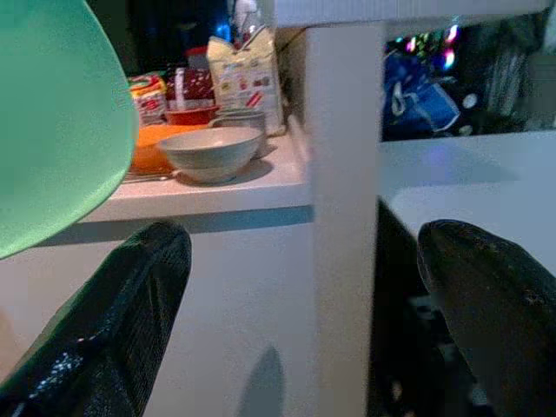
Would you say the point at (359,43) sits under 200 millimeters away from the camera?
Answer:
No.
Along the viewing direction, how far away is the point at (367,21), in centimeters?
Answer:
Close to 43.1 centimeters.
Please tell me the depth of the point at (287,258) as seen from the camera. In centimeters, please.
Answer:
It's 57.8 centimeters away.
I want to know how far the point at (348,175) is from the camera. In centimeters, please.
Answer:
About 51.4 centimeters.
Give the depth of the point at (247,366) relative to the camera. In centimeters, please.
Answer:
Maybe 68.2 centimeters.
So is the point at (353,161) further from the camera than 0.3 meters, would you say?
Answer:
Yes.
